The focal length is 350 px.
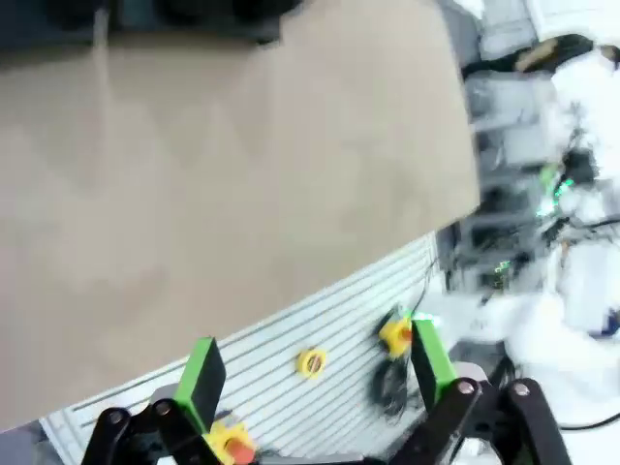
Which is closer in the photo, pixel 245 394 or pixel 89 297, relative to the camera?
pixel 89 297

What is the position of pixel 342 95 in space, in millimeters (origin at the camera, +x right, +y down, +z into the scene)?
(54, -245, 569)

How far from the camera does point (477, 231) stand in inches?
109.84

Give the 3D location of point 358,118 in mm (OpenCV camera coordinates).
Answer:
(85, -212, 596)

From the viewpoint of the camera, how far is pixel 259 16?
374 millimetres

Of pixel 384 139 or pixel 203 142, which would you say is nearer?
pixel 203 142

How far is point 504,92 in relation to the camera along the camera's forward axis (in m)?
3.512

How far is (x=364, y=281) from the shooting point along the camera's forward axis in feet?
2.690

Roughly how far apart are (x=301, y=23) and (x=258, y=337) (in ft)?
1.823

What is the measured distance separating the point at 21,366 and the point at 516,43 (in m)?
4.481

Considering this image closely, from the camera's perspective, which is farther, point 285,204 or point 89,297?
point 285,204

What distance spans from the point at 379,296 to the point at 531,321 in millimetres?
382

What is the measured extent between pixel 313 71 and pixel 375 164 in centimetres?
20.3

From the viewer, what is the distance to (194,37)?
0.391 meters

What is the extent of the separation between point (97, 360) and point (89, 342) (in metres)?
0.023

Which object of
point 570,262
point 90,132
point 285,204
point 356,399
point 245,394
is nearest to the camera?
point 90,132

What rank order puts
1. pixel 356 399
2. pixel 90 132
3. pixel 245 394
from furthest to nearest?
pixel 356 399 → pixel 245 394 → pixel 90 132

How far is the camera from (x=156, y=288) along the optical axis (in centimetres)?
37.2

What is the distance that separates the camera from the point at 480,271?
2713mm

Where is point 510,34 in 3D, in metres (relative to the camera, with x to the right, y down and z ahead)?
(2.269, -2.322, 3.082)

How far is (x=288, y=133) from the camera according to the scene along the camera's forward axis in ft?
1.625

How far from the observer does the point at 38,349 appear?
27.6cm

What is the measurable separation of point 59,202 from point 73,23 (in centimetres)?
18.4
